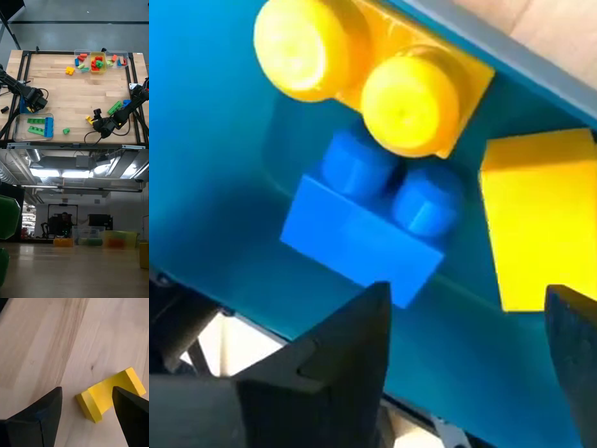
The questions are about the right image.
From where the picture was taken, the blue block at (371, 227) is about 16.3 cm away.
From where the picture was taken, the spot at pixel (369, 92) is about 11.6 cm away.
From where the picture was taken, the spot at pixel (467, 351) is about 19.0 cm away.
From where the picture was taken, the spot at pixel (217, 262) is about 18.7 cm away.
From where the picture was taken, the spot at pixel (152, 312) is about 16.7 cm away.
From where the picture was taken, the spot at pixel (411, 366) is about 17.8 cm away.
